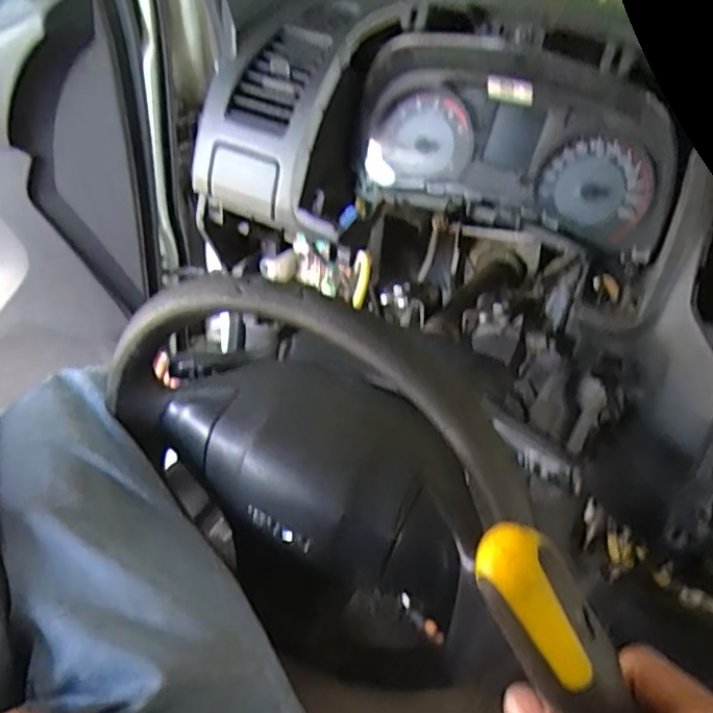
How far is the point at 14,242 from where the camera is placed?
0.828 meters

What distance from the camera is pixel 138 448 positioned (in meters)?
0.557

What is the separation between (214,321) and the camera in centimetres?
106.1

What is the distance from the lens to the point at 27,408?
52.4 cm

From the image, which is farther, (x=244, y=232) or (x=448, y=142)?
(x=244, y=232)

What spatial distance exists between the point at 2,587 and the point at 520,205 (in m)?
0.549

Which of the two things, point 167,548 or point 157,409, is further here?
point 157,409

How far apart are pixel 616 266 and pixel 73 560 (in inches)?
20.91

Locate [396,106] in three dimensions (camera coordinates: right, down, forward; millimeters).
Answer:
(40, -250, 631)

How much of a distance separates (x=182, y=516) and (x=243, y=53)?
0.465 meters

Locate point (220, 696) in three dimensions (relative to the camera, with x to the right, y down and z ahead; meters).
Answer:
(-0.089, 0.222, 0.410)

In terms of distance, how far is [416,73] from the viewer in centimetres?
59.6

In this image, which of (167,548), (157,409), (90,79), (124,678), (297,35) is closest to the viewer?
(124,678)

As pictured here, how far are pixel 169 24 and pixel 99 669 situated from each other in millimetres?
750

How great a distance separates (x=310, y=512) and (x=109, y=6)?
0.636 metres

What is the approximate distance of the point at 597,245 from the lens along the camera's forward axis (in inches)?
23.76

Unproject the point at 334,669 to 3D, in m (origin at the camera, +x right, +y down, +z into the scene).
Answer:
(-0.020, 0.278, 0.558)

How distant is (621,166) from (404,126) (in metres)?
0.215

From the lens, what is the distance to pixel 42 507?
18.51 inches

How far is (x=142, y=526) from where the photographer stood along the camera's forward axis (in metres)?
0.485

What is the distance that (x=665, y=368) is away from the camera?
0.524 m

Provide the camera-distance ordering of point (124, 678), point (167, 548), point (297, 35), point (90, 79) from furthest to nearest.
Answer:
point (90, 79) > point (297, 35) > point (167, 548) > point (124, 678)

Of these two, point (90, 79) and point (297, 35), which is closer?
point (297, 35)
